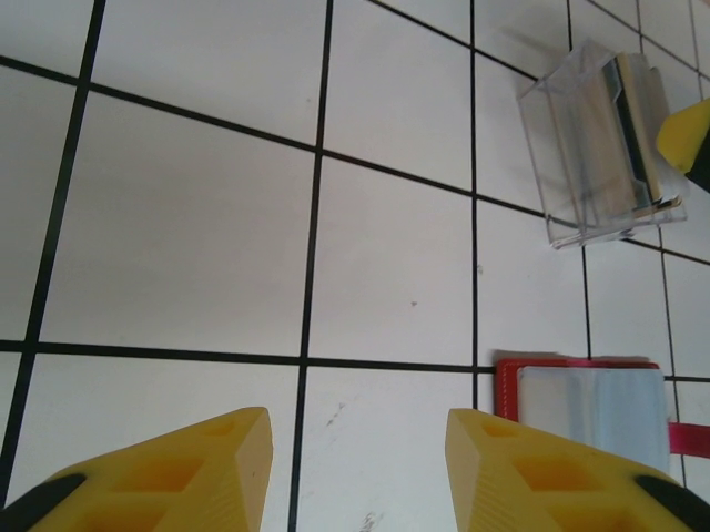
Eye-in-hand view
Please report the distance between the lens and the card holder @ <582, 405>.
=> approximately 0.262m
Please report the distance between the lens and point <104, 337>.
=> approximately 0.158m
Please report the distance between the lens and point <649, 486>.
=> approximately 0.061m
